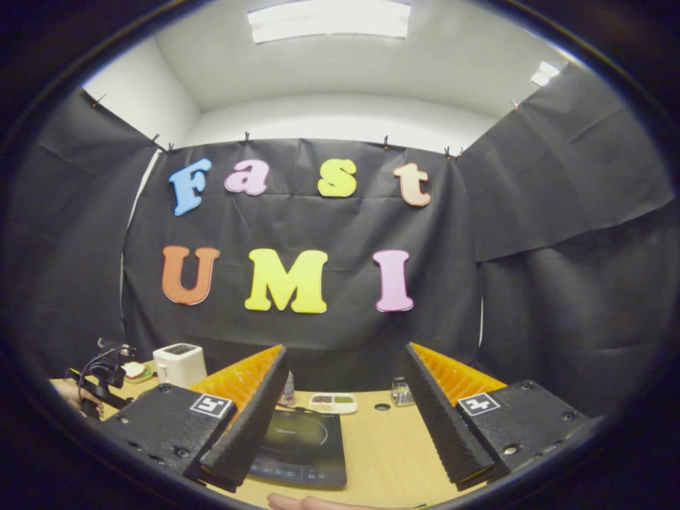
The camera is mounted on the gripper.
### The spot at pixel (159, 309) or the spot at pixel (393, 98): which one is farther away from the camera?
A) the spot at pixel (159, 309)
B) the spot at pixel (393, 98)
B) the spot at pixel (393, 98)

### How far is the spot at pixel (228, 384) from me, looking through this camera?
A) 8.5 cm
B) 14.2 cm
A) 8.5 cm

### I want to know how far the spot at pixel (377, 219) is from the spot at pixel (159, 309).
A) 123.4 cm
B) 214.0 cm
A) 123.4 cm

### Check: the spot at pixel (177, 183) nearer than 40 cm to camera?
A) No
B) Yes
A) No

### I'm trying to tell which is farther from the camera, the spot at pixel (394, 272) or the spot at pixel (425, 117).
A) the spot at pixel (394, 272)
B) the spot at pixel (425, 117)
B) the spot at pixel (425, 117)

